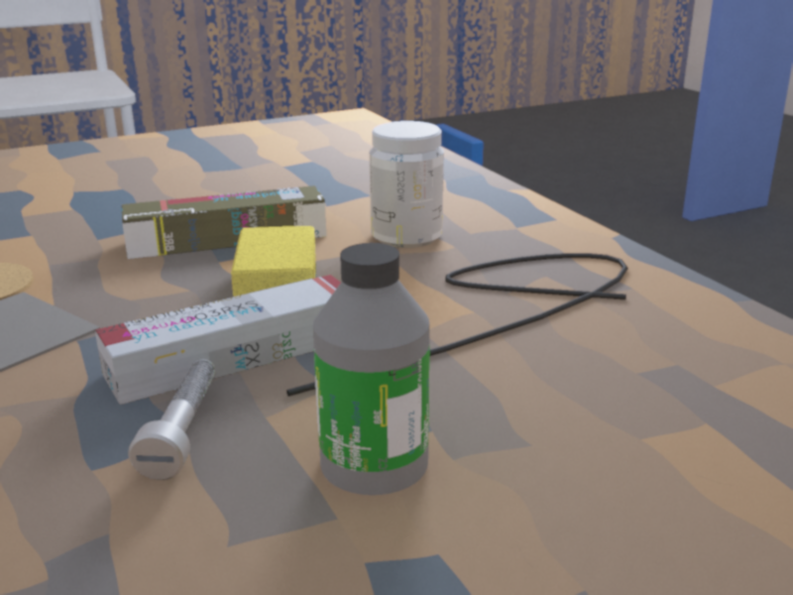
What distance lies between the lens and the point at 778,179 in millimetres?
3067

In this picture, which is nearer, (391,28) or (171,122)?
(171,122)

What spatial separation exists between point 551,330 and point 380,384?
0.773 ft

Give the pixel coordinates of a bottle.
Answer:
(372, 377)

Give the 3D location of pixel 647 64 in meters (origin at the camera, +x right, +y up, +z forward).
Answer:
(1.270, 1.175, 4.373)

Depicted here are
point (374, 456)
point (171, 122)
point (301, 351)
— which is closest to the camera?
point (374, 456)

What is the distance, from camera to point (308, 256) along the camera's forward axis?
67.1 cm

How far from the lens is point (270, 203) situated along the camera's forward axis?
78.4 cm

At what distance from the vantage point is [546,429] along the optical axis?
0.517 m

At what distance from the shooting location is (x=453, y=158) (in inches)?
41.37

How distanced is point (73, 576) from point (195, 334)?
185 mm

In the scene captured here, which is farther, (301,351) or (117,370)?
(301,351)

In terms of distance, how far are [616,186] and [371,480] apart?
2.711 metres

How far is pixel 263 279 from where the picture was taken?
0.650 metres

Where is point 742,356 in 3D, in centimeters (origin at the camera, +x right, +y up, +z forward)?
(23.9, -4.1, 59.7)

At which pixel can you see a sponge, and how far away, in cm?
(273, 258), 66.8 cm

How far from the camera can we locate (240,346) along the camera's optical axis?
1.886 feet

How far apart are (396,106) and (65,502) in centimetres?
354.1

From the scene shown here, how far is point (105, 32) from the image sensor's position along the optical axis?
3235mm
